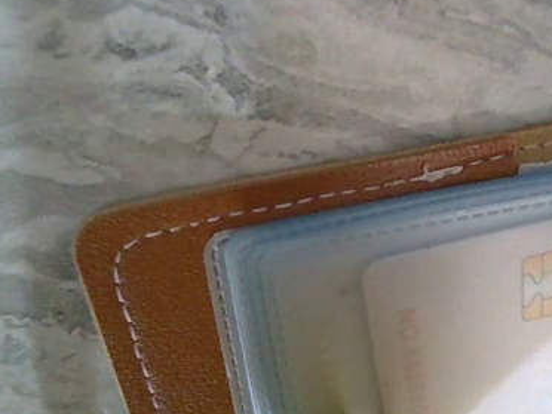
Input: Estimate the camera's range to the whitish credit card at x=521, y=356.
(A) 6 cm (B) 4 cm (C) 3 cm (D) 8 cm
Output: D
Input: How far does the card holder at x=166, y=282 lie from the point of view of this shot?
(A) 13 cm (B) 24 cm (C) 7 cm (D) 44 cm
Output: C
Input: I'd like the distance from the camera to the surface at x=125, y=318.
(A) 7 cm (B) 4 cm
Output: A
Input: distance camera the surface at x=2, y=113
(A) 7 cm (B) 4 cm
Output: A
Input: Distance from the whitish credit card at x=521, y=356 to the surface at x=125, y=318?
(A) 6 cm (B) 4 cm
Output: A
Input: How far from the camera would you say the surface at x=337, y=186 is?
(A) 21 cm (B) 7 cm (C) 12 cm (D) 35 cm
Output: B
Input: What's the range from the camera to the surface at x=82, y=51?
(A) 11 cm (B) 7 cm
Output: B
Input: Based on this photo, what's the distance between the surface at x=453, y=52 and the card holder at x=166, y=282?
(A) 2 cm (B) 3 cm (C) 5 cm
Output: C
